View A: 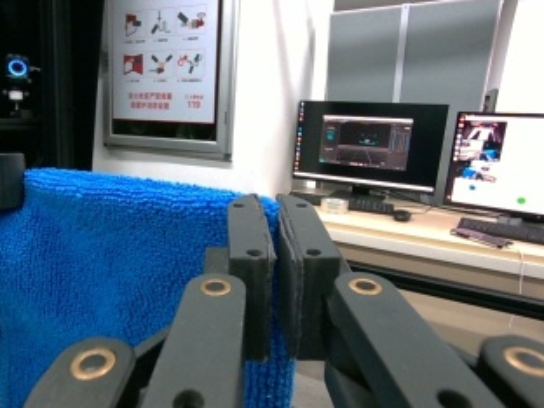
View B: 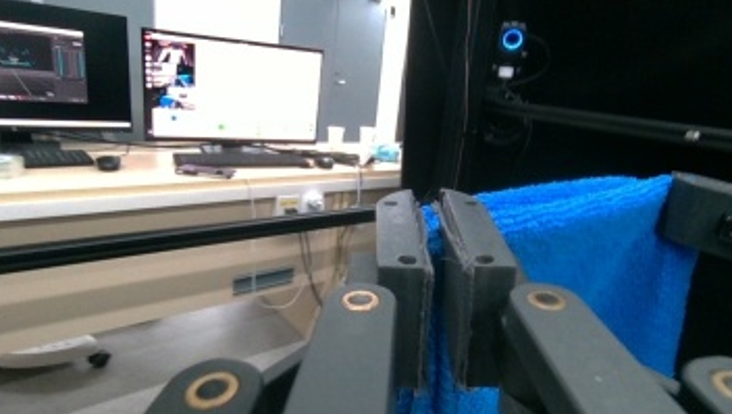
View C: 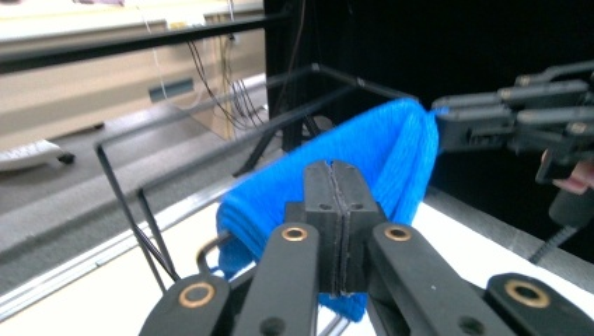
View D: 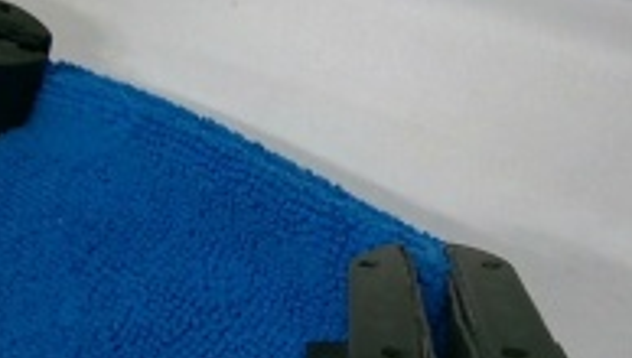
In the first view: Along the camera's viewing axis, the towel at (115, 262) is fourteen centimetres out.
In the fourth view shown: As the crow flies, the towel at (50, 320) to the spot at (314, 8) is nine centimetres.
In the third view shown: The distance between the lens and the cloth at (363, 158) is seventeen centimetres.
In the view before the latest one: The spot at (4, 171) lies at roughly one hundred forty-two centimetres from the camera.
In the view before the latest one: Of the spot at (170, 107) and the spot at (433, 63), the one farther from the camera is the spot at (170, 107).
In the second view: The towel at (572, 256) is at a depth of sixteen centimetres.
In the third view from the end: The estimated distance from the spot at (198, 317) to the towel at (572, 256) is two hundred centimetres.
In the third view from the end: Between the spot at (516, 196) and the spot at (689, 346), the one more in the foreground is the spot at (516, 196).
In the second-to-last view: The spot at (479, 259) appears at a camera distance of forty-five centimetres.
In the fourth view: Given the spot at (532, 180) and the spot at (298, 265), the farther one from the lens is the spot at (532, 180).
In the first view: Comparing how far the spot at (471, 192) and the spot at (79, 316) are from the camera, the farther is the spot at (471, 192).
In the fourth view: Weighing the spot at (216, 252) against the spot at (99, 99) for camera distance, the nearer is the spot at (216, 252).
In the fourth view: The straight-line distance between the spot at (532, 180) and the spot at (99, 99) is nine centimetres.
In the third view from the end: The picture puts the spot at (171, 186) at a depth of one hundred twenty-three centimetres.
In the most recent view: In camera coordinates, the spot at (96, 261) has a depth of thirteen centimetres.
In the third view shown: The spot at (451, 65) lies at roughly one hundred ten centimetres from the camera.
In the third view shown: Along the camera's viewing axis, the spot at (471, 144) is eighteen centimetres out.
